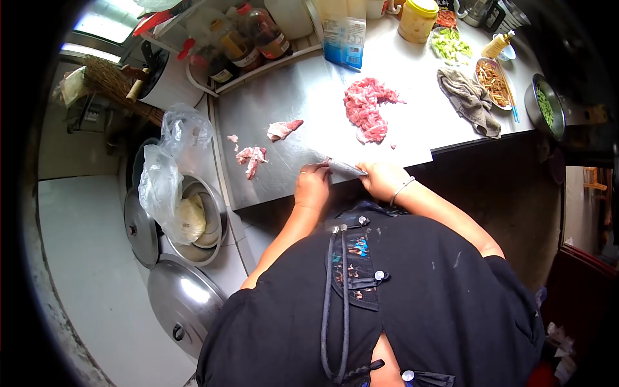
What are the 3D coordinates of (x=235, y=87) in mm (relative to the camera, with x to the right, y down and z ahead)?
(-294, -369, 526)

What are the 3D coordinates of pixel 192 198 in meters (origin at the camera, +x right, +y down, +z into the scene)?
(-0.407, -0.006, 0.512)

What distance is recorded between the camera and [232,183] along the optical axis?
0.572 metres

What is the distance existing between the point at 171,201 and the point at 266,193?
0.267 meters

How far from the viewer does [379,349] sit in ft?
0.451

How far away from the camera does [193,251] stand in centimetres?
50.2

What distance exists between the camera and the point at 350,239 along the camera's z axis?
9.65 inches

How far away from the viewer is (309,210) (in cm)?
42.5

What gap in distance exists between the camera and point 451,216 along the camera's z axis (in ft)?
0.947

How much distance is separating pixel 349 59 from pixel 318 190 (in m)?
0.361

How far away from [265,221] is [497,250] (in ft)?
2.313

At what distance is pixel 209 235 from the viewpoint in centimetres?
54.7

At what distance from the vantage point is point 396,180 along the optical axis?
1.128 ft

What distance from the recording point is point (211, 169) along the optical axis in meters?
0.516

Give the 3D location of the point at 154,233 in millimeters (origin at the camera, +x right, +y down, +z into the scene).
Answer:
(-668, 131, 553)
